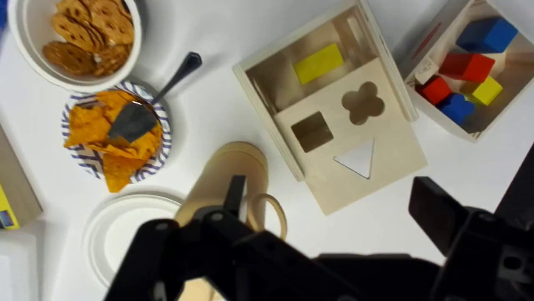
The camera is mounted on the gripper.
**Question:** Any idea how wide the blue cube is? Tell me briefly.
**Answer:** In reality, the blue cube is 0.042 m wide.

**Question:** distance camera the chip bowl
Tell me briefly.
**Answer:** The chip bowl sits 0.428 m from the camera.

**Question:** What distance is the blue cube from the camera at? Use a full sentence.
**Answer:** The camera is separated from the blue cube by 0.369 m.

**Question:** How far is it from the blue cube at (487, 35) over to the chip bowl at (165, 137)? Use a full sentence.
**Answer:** The actual distance between the blue cube and the chip bowl is close to 0.428 m.

